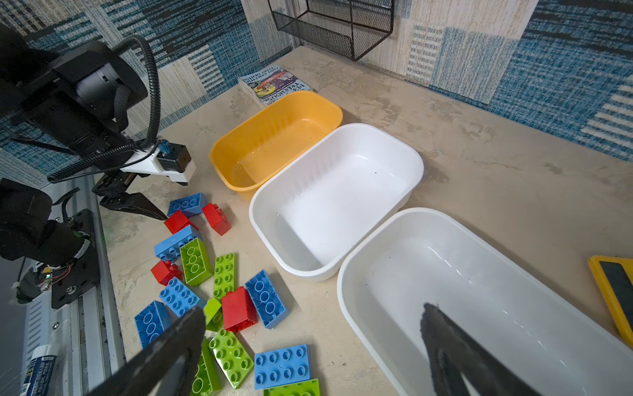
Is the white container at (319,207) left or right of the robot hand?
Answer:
right
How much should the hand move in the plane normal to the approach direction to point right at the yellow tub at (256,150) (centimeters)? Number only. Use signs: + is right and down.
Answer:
(-11.9, 5.1)
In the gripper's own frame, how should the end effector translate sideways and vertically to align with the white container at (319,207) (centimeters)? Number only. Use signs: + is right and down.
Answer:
(1.6, 10.1)
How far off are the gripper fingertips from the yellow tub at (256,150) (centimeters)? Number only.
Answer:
43.4
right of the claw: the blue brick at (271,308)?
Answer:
Nope
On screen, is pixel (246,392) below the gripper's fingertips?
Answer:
Yep
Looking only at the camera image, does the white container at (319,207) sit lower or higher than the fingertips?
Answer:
Higher
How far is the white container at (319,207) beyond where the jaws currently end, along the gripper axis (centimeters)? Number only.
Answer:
26.8
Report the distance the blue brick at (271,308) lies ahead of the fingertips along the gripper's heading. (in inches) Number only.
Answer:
5.5
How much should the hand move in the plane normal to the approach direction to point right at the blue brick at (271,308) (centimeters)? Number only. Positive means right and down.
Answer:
(-5.2, 17.1)
